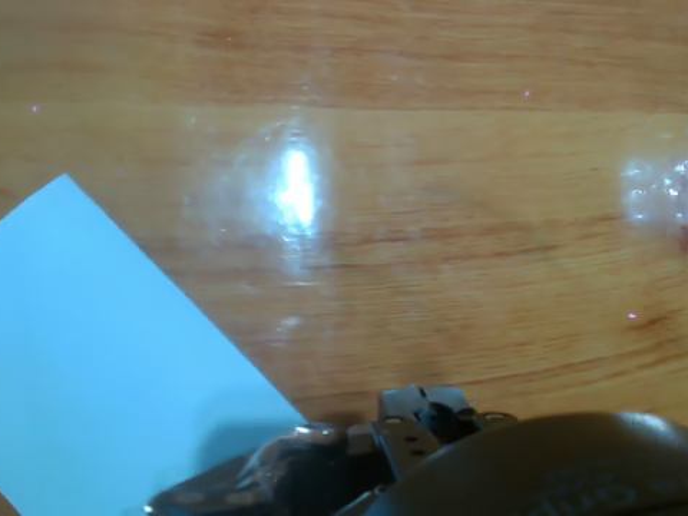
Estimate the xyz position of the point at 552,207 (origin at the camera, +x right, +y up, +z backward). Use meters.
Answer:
(0.133, 0.033, -0.425)

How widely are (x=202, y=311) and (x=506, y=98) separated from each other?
0.776ft

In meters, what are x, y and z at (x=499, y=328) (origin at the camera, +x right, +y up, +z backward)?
(0.098, -0.045, -0.416)

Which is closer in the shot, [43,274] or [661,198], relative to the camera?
[43,274]

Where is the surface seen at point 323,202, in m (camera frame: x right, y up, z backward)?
(-0.013, 0.035, -0.407)

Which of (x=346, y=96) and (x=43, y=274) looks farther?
(x=346, y=96)

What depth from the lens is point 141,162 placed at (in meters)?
0.393

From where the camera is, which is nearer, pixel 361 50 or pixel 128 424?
pixel 128 424

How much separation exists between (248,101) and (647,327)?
11.49 inches

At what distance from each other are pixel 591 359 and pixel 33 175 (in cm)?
36.4

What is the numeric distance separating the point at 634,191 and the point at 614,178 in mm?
16

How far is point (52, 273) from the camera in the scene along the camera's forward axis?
14.84 inches

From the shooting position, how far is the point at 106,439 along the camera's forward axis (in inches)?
14.76

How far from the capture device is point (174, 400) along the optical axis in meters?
0.383

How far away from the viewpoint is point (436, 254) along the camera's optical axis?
414 millimetres

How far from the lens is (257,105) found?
0.405 meters

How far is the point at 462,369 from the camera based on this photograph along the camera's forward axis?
41.1 centimetres

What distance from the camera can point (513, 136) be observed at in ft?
1.394

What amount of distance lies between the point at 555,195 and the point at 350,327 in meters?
0.157

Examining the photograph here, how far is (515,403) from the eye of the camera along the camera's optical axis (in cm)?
41.4

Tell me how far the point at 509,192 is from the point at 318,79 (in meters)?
0.141
